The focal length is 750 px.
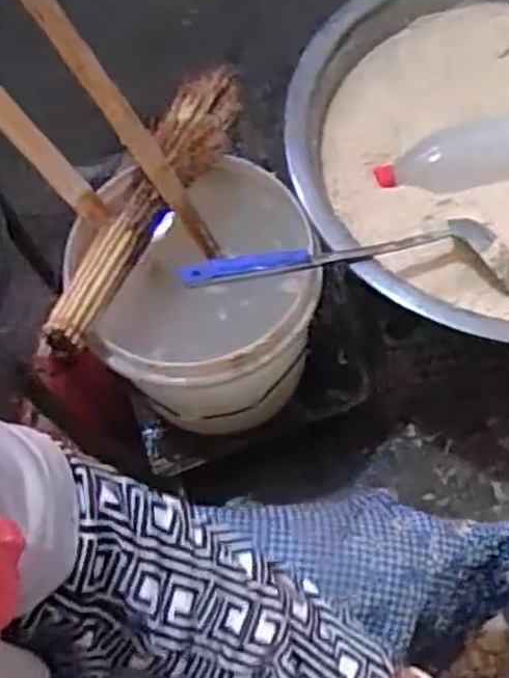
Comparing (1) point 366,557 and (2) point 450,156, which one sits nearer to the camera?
(1) point 366,557

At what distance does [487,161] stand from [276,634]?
0.649 metres

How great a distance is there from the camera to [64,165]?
32.67 inches

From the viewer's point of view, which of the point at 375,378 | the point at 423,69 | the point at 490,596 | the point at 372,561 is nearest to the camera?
the point at 372,561

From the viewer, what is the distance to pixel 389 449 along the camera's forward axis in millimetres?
1095

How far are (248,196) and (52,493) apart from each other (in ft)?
1.885

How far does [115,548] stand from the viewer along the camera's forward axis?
0.360m

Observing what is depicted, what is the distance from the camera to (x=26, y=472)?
0.335 meters

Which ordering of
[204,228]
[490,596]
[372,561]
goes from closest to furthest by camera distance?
[372,561] → [490,596] → [204,228]

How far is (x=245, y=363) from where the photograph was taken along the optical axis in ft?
2.464

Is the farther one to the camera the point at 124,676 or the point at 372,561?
the point at 372,561

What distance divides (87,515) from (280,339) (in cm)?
42.6

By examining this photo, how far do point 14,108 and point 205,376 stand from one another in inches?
13.24

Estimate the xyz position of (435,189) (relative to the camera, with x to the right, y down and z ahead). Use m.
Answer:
(0.214, -0.175, 0.882)

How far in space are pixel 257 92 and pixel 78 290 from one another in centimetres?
81.1

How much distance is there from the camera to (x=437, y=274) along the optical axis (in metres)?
0.804

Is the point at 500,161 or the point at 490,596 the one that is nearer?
the point at 490,596

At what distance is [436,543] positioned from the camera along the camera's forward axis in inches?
21.16

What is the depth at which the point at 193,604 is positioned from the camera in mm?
373

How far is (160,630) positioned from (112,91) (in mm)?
554

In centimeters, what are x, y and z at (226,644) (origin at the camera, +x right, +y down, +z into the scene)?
(-1.4, 15.6, 37.8)

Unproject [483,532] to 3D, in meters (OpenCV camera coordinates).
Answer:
(0.178, 0.150, 0.561)

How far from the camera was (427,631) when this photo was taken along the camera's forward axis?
56.2 centimetres
